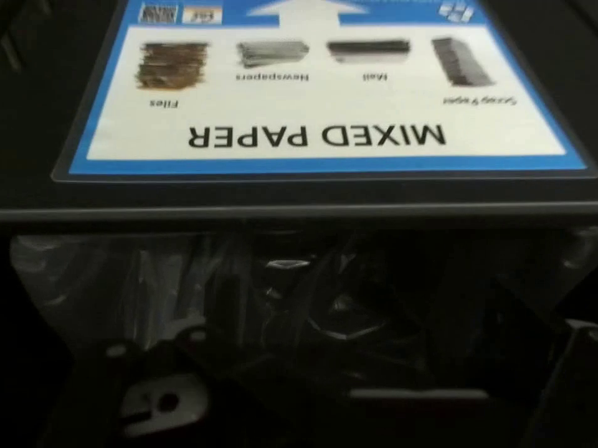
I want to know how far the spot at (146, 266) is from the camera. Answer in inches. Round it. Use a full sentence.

Seen from the camera, the spot at (146, 266) lies at a depth of 19 inches.

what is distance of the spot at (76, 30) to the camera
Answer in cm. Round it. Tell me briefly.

The spot at (76, 30) sits 33 centimeters from the camera.

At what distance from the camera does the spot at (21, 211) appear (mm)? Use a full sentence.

The distance between the lens and the spot at (21, 211) is 221 millimeters.

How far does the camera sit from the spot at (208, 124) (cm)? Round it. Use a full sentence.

The distance from the camera to the spot at (208, 124) is 27 centimeters.

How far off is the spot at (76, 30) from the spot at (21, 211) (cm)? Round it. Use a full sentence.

The direct distance between the spot at (21, 211) and the spot at (76, 30) works out to 18 centimeters.

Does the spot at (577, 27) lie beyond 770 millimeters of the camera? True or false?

false

